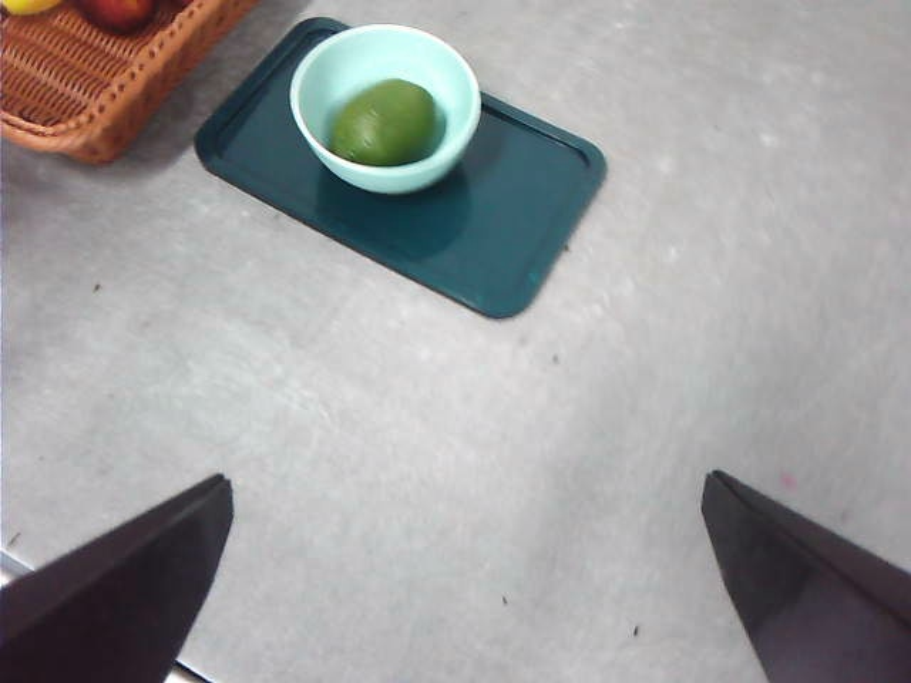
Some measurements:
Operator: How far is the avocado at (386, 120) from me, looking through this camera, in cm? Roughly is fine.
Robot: ~41 centimeters
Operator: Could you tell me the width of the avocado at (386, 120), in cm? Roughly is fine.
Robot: ~6 centimeters
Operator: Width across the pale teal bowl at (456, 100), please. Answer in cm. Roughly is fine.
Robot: ~12 centimeters
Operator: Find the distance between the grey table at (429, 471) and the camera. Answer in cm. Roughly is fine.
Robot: ~39 centimeters
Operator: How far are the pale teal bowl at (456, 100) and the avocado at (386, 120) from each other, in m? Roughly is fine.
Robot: ~0.06 meters
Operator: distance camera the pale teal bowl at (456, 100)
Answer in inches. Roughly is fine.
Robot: ~17 inches
